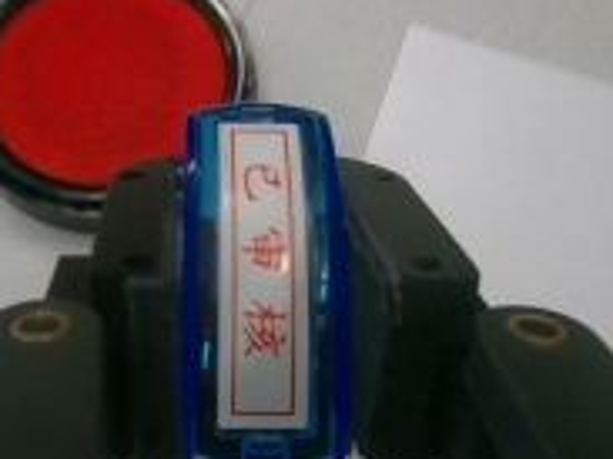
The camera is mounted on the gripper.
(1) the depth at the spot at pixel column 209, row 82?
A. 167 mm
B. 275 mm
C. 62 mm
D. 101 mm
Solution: A.
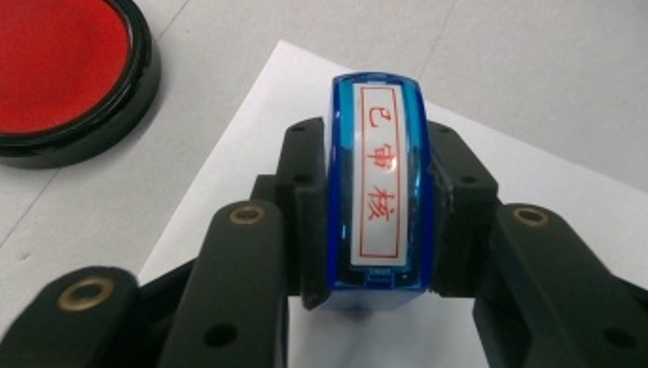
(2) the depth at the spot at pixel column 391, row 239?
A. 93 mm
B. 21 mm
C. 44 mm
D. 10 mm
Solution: A.
